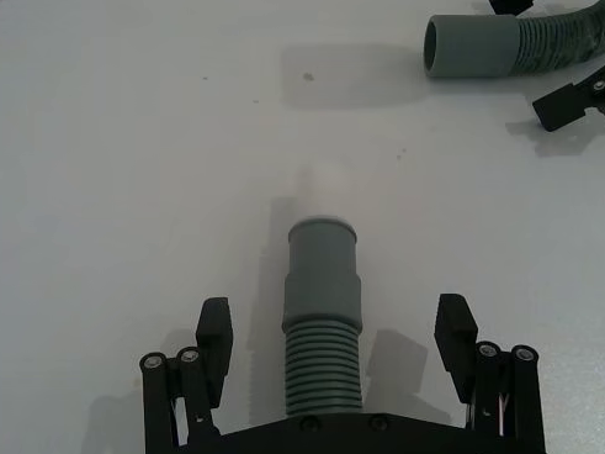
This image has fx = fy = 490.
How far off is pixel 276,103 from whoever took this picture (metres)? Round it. 0.27 metres
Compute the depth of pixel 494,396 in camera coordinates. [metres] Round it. 0.13 metres
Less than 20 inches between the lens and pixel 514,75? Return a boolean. true
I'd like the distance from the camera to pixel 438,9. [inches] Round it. 12 inches
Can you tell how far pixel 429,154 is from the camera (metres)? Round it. 0.24 metres
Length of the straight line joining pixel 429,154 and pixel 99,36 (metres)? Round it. 0.21 metres
